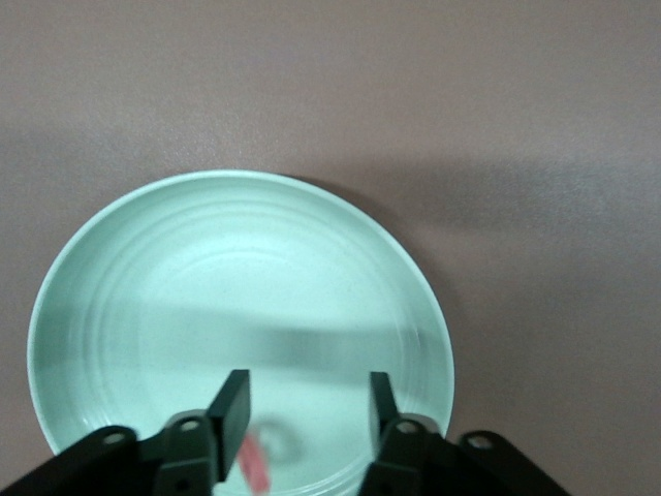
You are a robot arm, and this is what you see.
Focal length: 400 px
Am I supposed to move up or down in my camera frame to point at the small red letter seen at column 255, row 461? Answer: down
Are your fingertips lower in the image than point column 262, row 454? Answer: no
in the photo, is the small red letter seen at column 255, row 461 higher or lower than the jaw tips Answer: lower
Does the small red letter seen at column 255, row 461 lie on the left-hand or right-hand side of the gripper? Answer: left
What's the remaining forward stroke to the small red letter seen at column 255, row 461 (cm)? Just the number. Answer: 4.8
